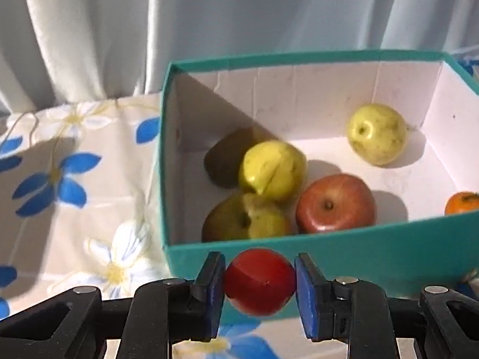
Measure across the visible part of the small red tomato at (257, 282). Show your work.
Physical span ≈ 2.3 cm
Opposite edges: (234, 306), (283, 257)
Apparent span = √((283 - 234)² + (306 - 257)²) = 69 px
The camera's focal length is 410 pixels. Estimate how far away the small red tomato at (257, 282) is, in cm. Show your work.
Depth = focal length × physical span / apparent span = 410 × 2.3 / 69 = 13.7 cm
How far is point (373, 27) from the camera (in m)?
0.558
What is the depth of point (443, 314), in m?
0.081
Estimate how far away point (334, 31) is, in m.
0.549
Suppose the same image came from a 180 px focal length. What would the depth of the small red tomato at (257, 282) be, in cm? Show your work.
Depth = focal length × physical span / apparent span = 180 × 2.3 / 69 = 6.0 cm
